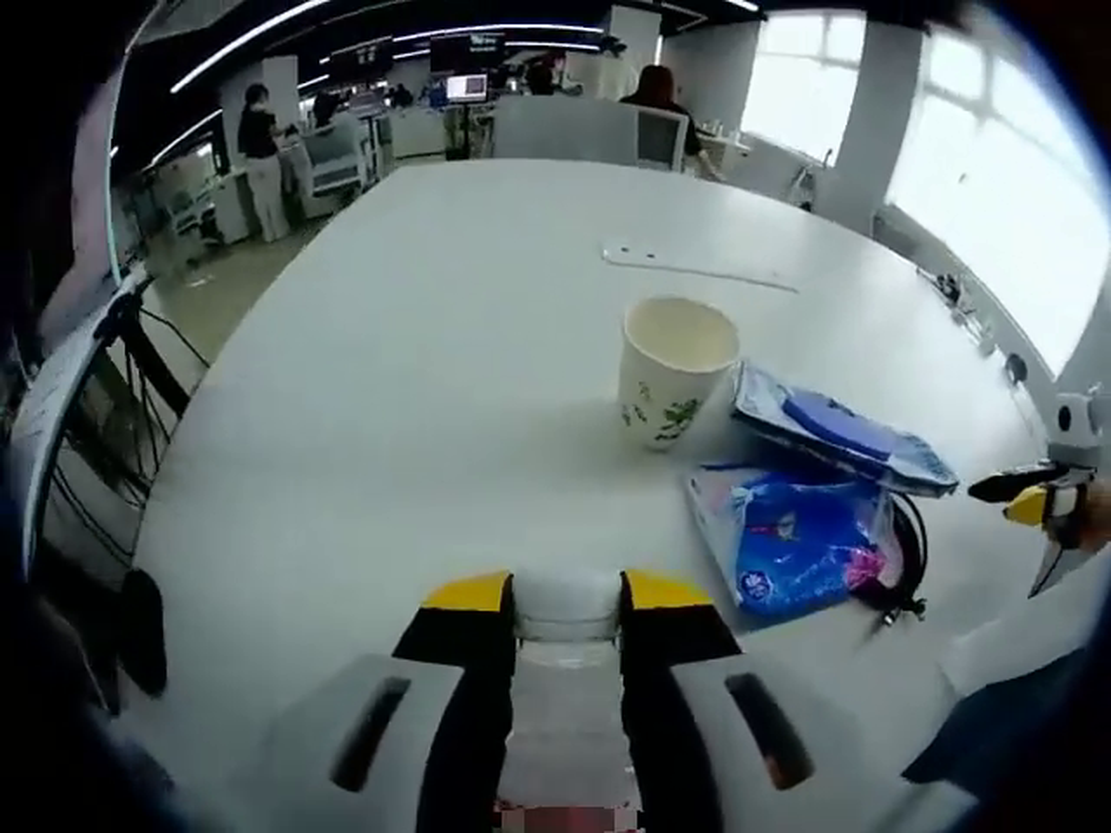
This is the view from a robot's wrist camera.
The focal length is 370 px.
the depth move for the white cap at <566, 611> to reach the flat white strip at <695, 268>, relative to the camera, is farther
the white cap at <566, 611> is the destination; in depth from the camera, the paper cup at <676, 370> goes closer
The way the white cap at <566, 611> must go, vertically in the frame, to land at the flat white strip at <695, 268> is up.
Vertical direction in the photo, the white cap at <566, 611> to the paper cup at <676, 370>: up.
